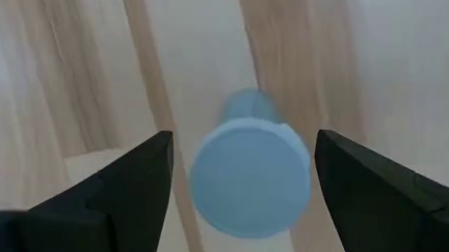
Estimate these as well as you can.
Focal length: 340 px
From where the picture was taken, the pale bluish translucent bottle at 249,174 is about 7.1 cm away.
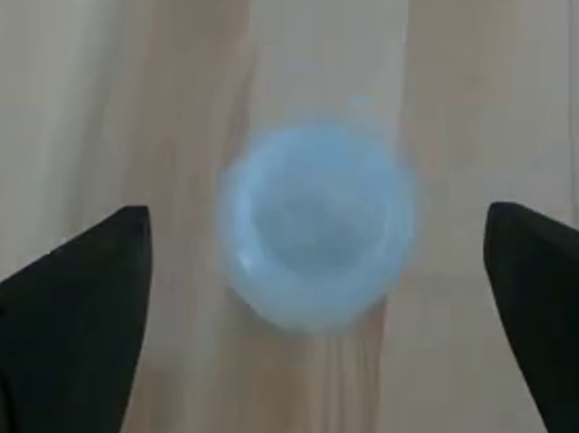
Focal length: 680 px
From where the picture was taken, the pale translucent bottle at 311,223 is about 16.5 cm away.
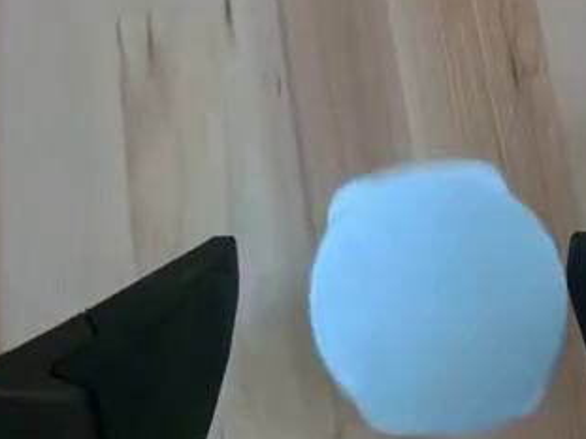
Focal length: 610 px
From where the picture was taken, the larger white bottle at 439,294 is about 8.9 cm away.
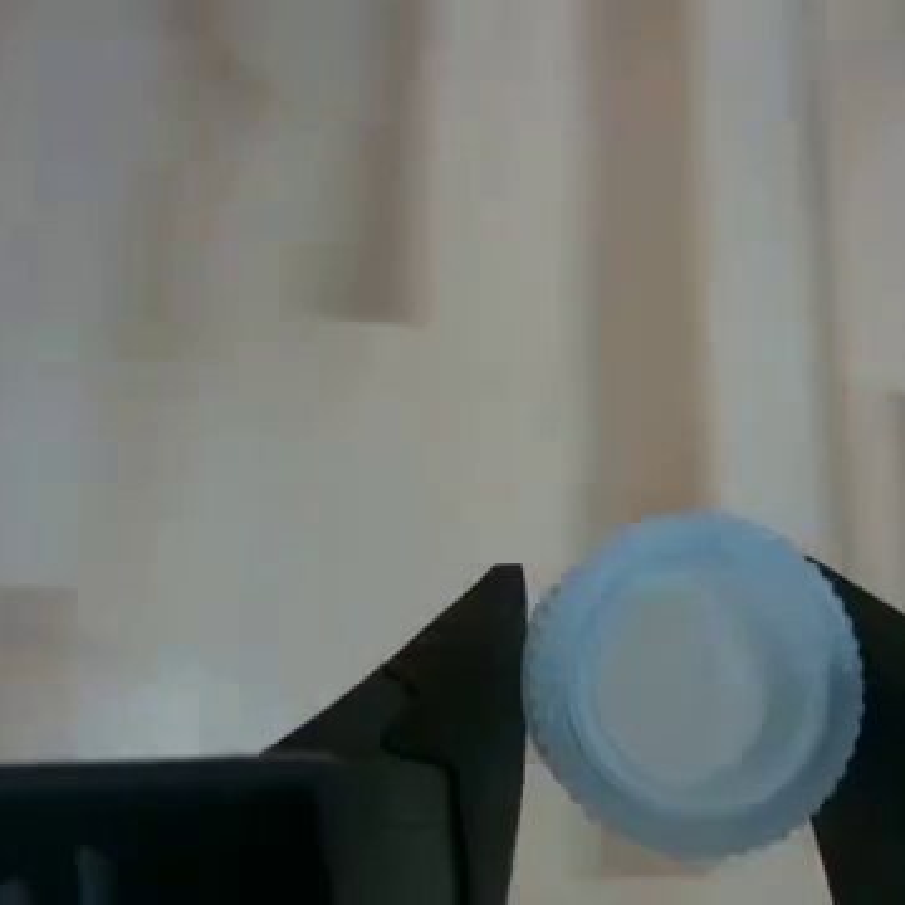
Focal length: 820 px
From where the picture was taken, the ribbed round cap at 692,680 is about 7.4 cm away.
